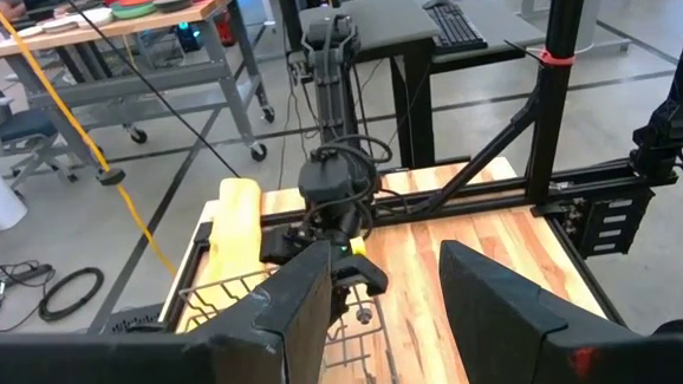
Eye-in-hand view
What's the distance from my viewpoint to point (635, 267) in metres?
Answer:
1.57
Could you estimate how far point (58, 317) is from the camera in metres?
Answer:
1.93
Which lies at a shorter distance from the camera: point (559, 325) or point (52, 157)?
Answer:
point (559, 325)
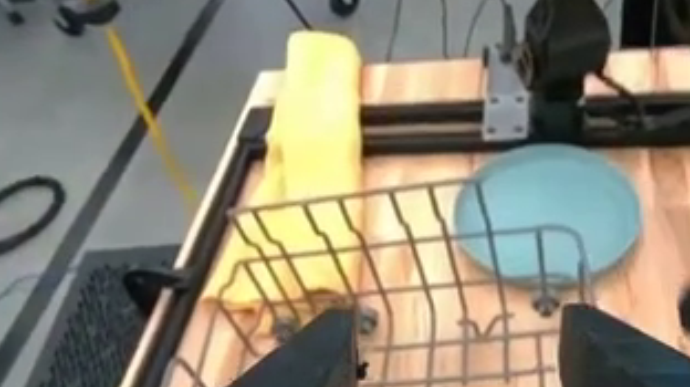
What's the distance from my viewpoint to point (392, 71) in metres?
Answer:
0.99
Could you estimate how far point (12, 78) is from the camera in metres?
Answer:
3.02
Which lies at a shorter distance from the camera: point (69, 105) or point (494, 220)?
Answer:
point (494, 220)
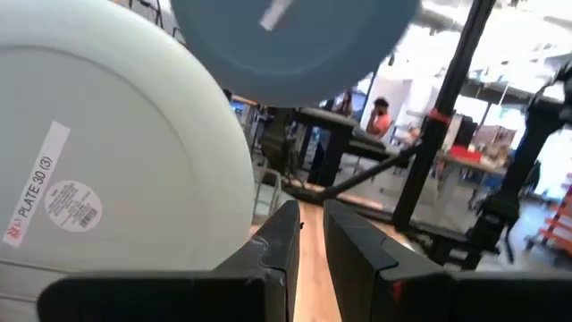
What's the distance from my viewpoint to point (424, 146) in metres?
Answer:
0.75
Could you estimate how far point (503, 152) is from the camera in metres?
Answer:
3.47
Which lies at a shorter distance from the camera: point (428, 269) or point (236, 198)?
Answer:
point (428, 269)
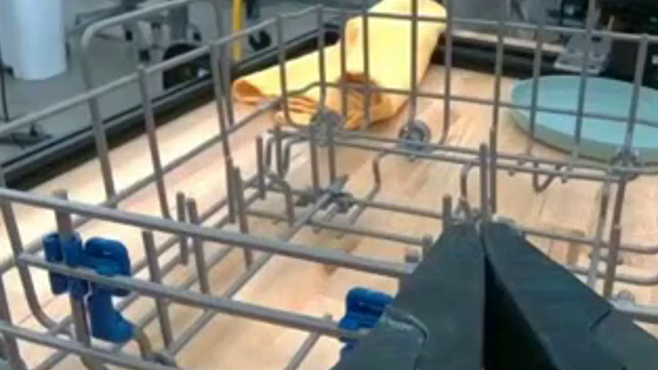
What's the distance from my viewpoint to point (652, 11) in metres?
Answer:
0.62
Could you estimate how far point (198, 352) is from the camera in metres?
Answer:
0.36
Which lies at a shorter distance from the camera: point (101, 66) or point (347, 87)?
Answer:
point (347, 87)
